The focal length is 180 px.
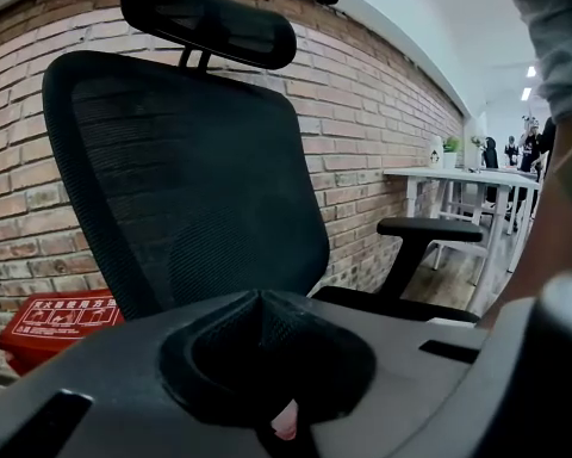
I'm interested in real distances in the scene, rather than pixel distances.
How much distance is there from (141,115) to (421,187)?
143.3cm

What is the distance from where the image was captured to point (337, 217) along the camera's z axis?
691 mm

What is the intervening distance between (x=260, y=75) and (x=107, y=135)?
43.9 centimetres

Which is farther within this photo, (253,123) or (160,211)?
(253,123)

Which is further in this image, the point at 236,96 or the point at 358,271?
the point at 358,271

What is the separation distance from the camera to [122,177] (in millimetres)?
155

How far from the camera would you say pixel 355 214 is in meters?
0.75

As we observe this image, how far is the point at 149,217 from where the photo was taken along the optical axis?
180 mm

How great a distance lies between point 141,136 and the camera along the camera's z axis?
174mm

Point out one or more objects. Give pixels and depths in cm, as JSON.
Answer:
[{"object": "brick wall", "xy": [377, 129], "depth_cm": 70.6}]

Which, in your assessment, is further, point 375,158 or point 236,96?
point 375,158

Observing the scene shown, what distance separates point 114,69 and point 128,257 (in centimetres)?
28.0

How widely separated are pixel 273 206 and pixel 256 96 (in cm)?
27.6

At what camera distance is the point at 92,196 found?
12.5 cm

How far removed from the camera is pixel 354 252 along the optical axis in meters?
0.81

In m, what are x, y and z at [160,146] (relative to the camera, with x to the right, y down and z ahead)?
(-0.175, -0.114, 0.196)

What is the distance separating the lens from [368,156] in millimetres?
710

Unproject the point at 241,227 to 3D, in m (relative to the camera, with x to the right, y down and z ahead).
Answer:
(-0.072, -0.002, 0.284)
